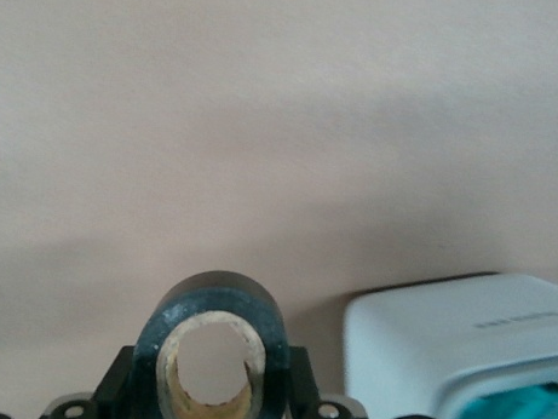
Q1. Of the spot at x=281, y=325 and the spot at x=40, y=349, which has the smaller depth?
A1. The spot at x=281, y=325

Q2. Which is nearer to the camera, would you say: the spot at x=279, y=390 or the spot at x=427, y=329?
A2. The spot at x=279, y=390

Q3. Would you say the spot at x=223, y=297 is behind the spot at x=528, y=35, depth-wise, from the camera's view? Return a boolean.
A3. False

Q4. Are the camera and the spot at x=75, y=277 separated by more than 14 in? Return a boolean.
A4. False

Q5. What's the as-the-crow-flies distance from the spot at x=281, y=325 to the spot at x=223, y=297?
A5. 0.8 in

